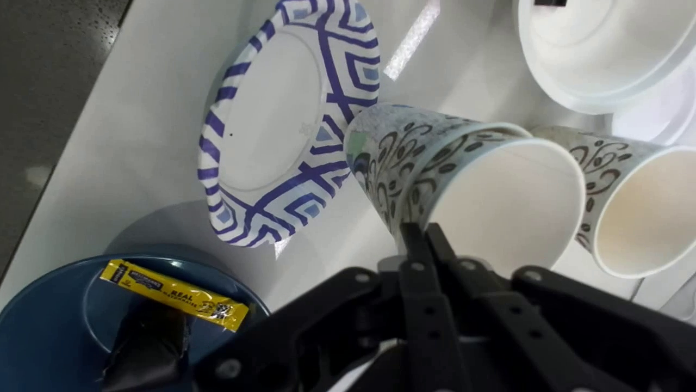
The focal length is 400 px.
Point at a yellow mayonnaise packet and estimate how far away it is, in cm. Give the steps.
Position in the image: (174, 296)
Edge pixels: (107, 265), (243, 320)
Size in the image = √((243 − 107)² + (320 − 265)²) = 147 px
Physical size ≈ 10.9 cm
Depth = focal length × physical size / size in the image = 400 × 10.9 / 147 = 29.7 cm
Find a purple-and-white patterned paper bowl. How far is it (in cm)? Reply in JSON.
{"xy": [271, 120], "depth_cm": 27.8}
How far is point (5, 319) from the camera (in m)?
0.23
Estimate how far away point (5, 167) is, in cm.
107.7
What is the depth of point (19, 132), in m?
1.05
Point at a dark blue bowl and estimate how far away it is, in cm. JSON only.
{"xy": [37, 315], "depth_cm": 26.1}
